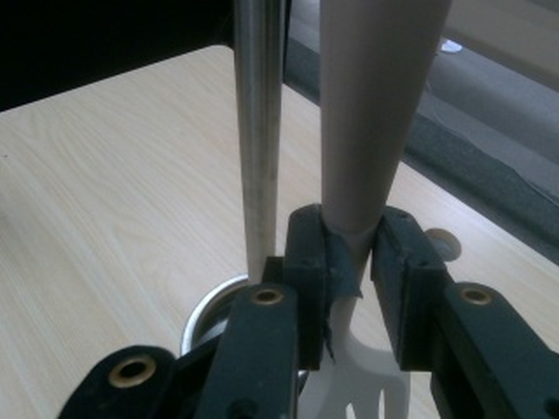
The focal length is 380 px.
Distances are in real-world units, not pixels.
Q: What is the direct line distance between point (x=82, y=109) and point (x=458, y=60)?
A: That's roughly 2141 millimeters.
Q: What is the direct line distance between point (x=489, y=110) and point (x=276, y=133)?
A: That's roughly 1995 millimeters.
Q: What is the direct line distance between point (x=32, y=332) and point (x=282, y=46)?
A: That's roughly 360 millimeters.
